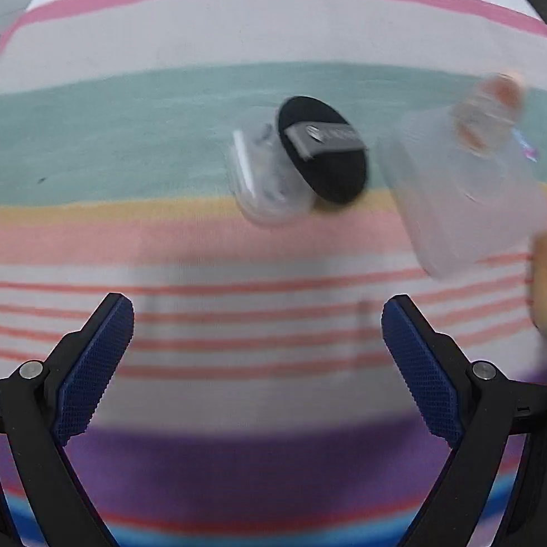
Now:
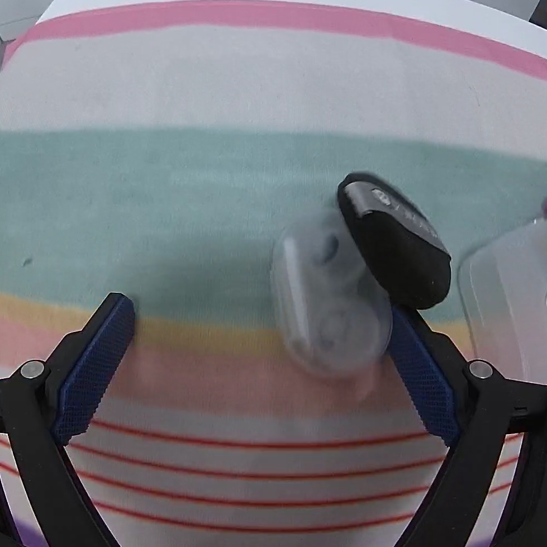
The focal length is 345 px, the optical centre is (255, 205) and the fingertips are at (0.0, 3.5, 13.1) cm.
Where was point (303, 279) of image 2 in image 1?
[248, 154]
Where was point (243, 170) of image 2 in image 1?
[202, 93]
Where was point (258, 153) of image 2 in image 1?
[213, 81]
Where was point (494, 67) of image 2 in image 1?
[418, 7]
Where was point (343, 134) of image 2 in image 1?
[279, 63]
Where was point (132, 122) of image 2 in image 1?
[118, 72]
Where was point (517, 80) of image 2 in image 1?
[440, 15]
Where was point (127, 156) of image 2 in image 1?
[115, 95]
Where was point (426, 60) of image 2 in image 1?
[352, 5]
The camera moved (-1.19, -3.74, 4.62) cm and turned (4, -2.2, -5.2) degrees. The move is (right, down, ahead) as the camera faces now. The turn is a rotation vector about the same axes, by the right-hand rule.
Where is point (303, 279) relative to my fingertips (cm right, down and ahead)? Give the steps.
In image 1: (248, 154)
Lens distortion: small
Corrected for the turn = (248, 154) rotated by (-4, 2.2, 5.2) degrees = (265, 179)
Disparity in y = 179 − 279 = -100 px
Pixels from centre = 179 − 205 = -26 px
Depth = (focal length × move down − pixels from centre × move ahead) / disparity = (345 × (-3.74) − (-26) × 4.62) / (-100) = (-1290.3 − (-120.12)) / (-100) = -1170.18 / (-100) = 11.7 cm
Right of the camera = (x − centre x) × depth / focal length = (303 − 255) × 11.7 / 345 = 1.6 cm
Down from the camera = (y − centre y) × depth / focal length = (279 − 205) × 11.7 / 345 = 2.5 cm
Offset = (right, down, depth) − fingertips = (1.6, 2.5, 11.7) − (0.0, 3.5, 13.1) = (1.6, -1.0, -1.4) cm
Between the fingers? maybe
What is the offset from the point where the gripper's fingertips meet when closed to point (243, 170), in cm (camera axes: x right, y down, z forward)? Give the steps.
In image 1: (202, 93)
Lens distortion: too large to triangulate
Depth ≈ 14.5 cm
Right of the camera = (x − centre x) × depth / focal length = (243 − 255) × 14.5 / 345 = -0.5 cm
Down from the camera = (y − centre y) × depth / focal length = (170 − 205) × 14.5 / 345 = -1.5 cm
Offset = (right, down, depth) − fingertips = (-0.5, -1.5, 14.5) − (0.0, 3.5, 13.1) = (-0.5, -5.0, 1.4) cm
Between the fingers? no
